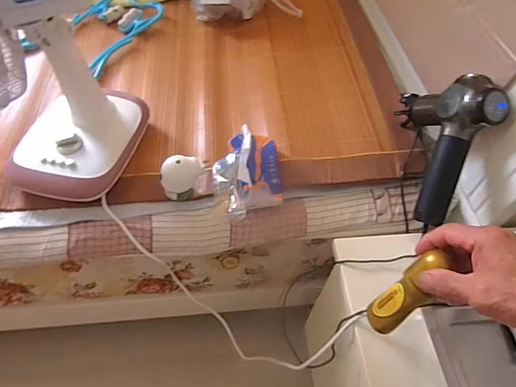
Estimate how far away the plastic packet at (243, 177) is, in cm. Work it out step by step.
Edges: (243, 124), (243, 217)
Real size ≈ 16.3 cm
Apparent size = 217 - 124 = 93 px
Focal length ≈ 380 px
Depth = focal length × real size / apparent size = 380 × 16.3 / 93 = 66.6 cm
